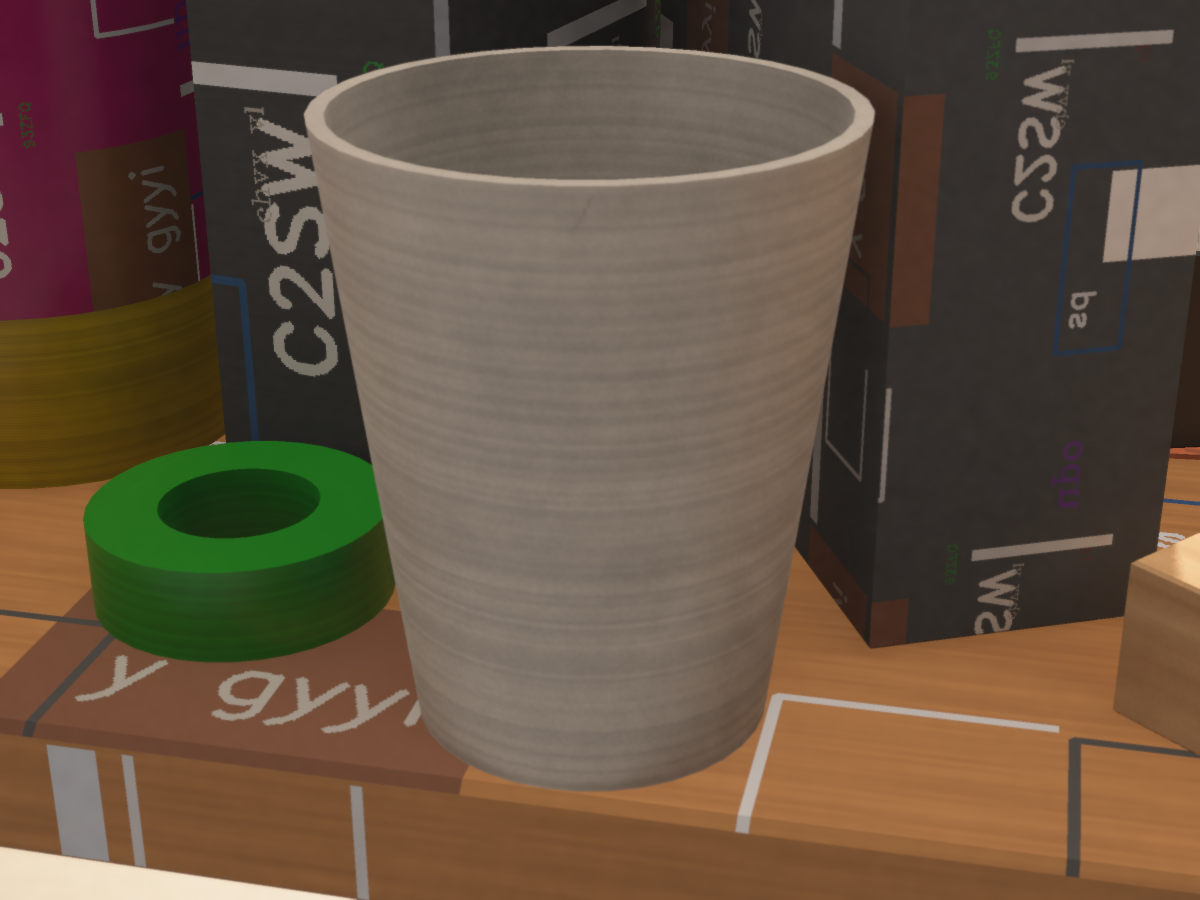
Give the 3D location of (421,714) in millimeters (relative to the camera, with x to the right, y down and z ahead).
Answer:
(-32, 47, 338)

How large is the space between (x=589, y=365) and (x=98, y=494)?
0.14 metres

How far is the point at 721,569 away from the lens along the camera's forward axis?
303 mm

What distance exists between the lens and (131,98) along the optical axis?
40.2 cm

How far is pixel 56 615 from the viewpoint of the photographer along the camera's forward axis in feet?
1.23

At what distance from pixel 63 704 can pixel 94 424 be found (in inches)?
3.74

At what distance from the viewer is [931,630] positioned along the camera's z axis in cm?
35.9

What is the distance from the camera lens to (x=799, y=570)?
39.0 centimetres

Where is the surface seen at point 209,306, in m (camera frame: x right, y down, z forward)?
(-0.090, -0.033, 0.437)

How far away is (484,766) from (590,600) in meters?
0.04

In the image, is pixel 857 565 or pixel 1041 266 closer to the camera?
pixel 1041 266

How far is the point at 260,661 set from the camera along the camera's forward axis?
35.8 centimetres

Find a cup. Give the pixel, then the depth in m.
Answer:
[590,382], 0.278 m

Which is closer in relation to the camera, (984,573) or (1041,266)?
(1041,266)

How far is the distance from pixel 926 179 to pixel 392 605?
135 mm

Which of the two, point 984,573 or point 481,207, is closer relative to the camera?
point 481,207

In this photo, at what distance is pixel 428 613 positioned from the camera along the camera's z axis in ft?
1.03

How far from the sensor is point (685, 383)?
281 millimetres
